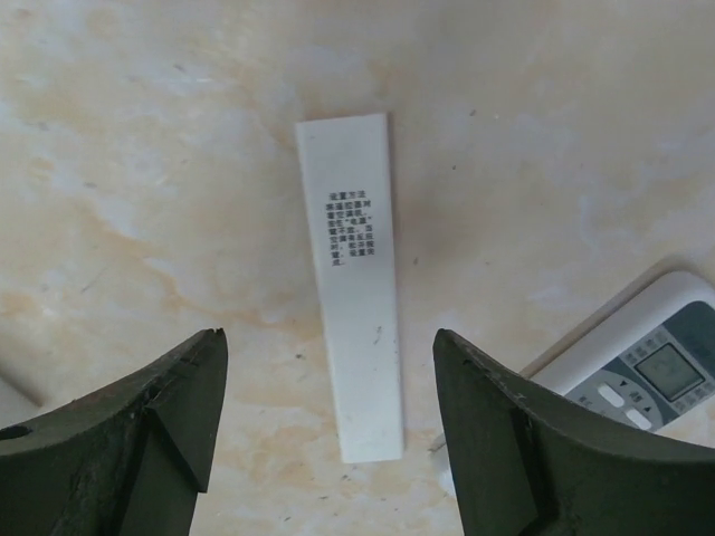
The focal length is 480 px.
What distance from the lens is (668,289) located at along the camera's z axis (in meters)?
0.180

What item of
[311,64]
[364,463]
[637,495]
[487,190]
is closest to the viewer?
[637,495]

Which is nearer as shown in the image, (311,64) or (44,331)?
(311,64)

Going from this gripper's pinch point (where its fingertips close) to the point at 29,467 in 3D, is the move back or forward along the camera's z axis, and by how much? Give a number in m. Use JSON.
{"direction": "back", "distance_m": 0.097}

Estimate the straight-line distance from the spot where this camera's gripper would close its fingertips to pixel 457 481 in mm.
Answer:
55

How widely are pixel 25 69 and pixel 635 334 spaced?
0.224m

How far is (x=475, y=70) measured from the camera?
0.151 m

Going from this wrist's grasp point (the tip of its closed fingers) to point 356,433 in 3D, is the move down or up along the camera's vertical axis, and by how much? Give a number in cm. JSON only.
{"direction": "down", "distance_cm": 5.2}

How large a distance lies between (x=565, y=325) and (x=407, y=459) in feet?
0.309

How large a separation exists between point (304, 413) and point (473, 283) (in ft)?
0.301

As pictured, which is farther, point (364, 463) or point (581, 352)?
point (364, 463)

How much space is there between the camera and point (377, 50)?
0.146 metres

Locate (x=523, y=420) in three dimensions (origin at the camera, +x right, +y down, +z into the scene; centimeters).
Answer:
(2.8, 2.5, 8.1)

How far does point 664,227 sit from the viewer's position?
17.8 centimetres

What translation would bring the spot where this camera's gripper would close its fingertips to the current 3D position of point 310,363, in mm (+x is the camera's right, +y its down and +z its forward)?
(-10, 18, 48)

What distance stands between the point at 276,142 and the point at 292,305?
62 millimetres

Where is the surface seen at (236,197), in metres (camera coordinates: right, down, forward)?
(-0.042, -0.024, 0.164)

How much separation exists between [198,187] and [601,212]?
14.1 centimetres

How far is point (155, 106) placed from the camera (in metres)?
0.149

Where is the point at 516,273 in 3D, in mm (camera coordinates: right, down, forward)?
(60, 2, 183)

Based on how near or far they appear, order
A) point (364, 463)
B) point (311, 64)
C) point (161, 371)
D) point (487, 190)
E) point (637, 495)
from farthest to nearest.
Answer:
point (364, 463)
point (487, 190)
point (311, 64)
point (161, 371)
point (637, 495)

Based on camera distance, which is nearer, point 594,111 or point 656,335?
point 594,111

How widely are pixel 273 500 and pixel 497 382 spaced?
177mm

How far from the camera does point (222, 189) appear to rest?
0.534ft

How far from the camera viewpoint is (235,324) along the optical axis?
0.187m

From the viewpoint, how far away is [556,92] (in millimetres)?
155

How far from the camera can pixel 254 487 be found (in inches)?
8.99
